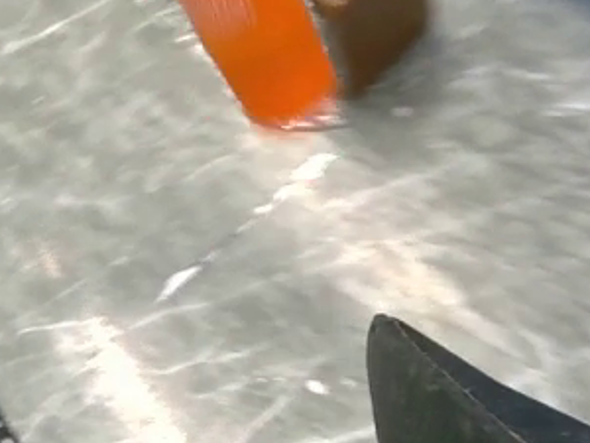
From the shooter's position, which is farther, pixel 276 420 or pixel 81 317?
pixel 81 317

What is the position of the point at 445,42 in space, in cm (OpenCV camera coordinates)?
(7.5, -9.0, 40.6)

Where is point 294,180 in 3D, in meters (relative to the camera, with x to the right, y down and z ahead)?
(-0.002, -0.021, 0.395)

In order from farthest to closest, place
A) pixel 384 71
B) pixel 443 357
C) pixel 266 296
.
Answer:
1. pixel 384 71
2. pixel 266 296
3. pixel 443 357

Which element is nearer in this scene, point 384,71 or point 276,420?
point 276,420

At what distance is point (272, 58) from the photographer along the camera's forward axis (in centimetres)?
20.7

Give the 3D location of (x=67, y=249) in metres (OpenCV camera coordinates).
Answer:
(-0.123, 0.015, 0.407)

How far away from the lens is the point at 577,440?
0.090 meters

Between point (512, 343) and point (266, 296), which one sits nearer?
point (512, 343)

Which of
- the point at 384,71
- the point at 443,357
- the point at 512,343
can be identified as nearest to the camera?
the point at 443,357

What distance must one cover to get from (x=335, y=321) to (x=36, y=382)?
156 mm

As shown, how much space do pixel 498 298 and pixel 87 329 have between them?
200 mm

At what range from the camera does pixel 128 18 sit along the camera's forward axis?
0.450 metres

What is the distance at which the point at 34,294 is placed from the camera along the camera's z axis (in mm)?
402

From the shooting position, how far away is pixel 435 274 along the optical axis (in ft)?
1.202

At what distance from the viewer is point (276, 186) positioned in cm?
39.7

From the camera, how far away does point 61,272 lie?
0.403 meters

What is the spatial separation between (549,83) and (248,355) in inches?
7.62

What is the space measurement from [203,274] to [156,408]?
0.070 m

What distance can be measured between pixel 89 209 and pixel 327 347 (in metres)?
0.151

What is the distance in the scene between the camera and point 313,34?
0.700 ft

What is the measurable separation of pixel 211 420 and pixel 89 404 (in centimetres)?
6.4

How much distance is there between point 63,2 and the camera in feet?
1.525
